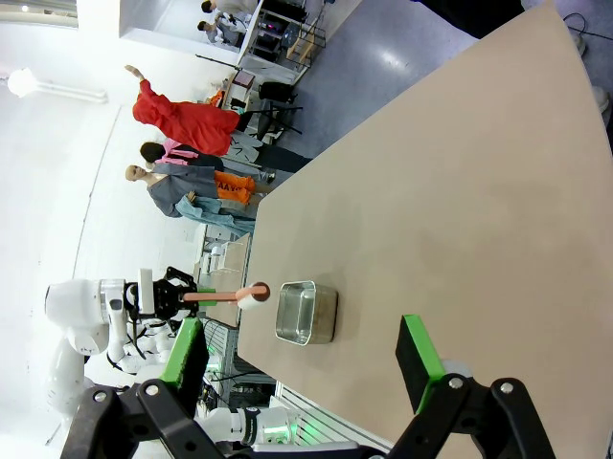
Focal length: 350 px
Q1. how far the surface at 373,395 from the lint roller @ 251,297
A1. The estimated distance from the lint roller @ 251,297 to the surface at 373,395 is 304 millimeters.

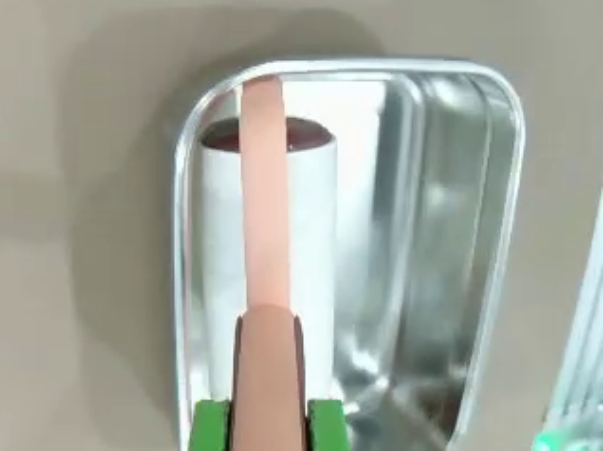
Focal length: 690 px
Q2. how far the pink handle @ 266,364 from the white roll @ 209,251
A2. The estimated distance from the white roll @ 209,251 to the pink handle @ 266,364 is 61 millimeters.

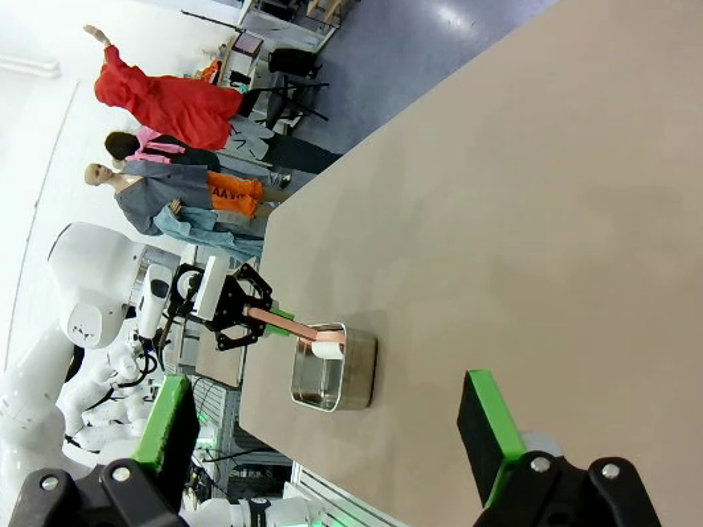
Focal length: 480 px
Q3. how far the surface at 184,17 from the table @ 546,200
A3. The estimated distance from the table @ 546,200 to the surface at 184,17 is 4343 millimeters.

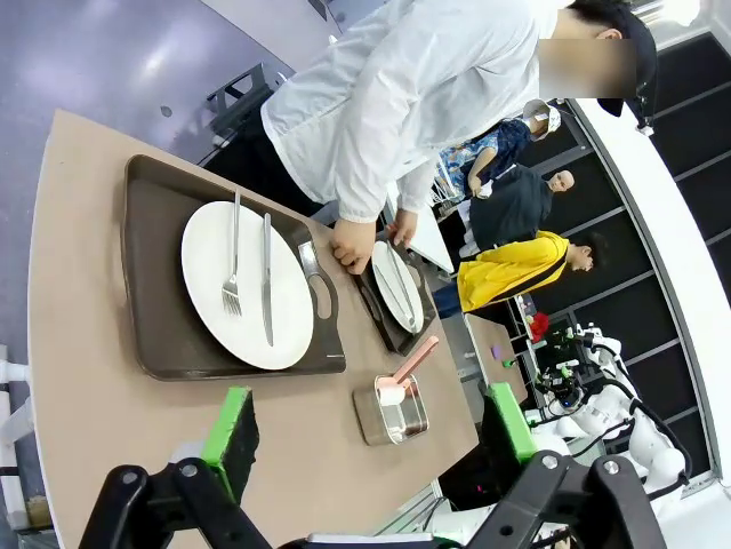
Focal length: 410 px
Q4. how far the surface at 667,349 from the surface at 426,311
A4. The estimated distance from the surface at 426,311 to the surface at 667,349 is 3274 millimeters.

